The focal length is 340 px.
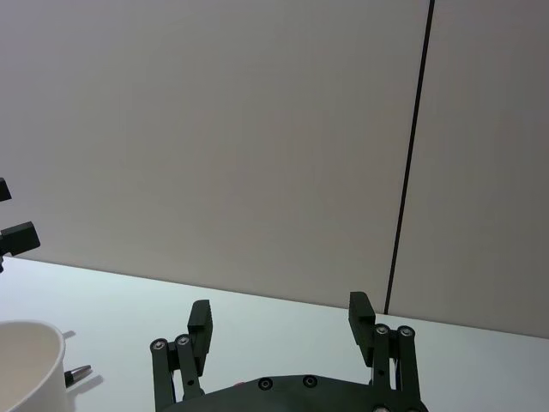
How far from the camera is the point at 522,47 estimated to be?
284 millimetres

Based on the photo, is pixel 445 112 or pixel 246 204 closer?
pixel 445 112

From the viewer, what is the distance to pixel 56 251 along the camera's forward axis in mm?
502

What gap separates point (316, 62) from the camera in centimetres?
32.8

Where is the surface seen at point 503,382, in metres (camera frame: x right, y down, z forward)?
(0.214, 0.162, 0.309)

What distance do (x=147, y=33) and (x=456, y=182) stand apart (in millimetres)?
357

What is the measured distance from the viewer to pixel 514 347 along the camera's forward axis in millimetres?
345

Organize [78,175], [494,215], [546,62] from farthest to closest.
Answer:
[78,175] > [494,215] > [546,62]

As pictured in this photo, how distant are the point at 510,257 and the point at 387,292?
12.9 cm

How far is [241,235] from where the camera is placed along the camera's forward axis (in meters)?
0.41

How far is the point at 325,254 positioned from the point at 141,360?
0.22 metres

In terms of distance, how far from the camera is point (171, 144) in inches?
15.64

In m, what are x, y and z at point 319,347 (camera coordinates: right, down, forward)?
(0.050, 0.147, 0.351)

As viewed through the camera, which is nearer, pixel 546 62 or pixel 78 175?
pixel 546 62

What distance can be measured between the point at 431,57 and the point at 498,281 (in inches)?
9.42

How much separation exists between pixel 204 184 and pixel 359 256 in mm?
199

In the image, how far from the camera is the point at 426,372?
320 mm

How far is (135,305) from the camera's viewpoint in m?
0.41

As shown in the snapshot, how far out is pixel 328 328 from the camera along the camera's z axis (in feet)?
1.23

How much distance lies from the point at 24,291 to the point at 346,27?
0.50 metres

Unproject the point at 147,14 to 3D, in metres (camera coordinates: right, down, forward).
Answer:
(-0.131, -0.204, 0.355)

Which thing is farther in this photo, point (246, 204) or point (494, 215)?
point (246, 204)

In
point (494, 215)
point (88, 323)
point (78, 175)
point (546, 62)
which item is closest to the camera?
point (546, 62)
